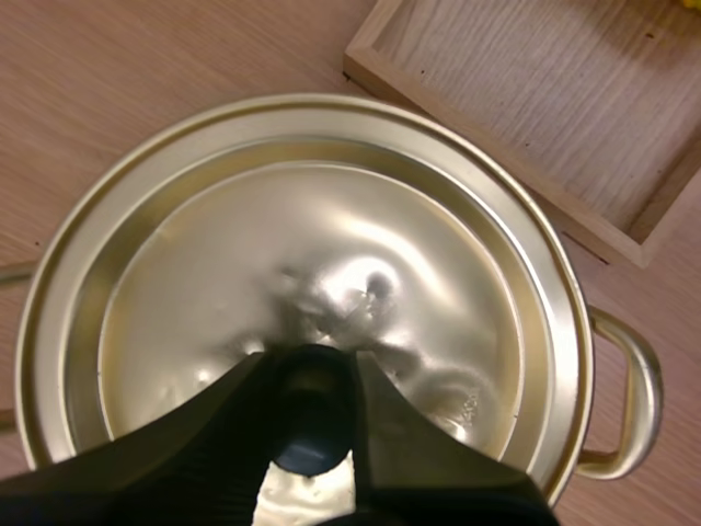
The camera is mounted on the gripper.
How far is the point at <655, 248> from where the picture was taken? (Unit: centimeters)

about 18.7 centimeters

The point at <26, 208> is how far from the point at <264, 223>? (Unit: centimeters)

about 14.0 centimeters

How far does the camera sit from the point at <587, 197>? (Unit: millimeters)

about 199 millimeters

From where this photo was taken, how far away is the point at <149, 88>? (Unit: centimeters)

about 19.4 centimeters

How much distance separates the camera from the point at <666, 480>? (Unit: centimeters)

about 22.6 centimeters

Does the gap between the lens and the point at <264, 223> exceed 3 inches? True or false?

true

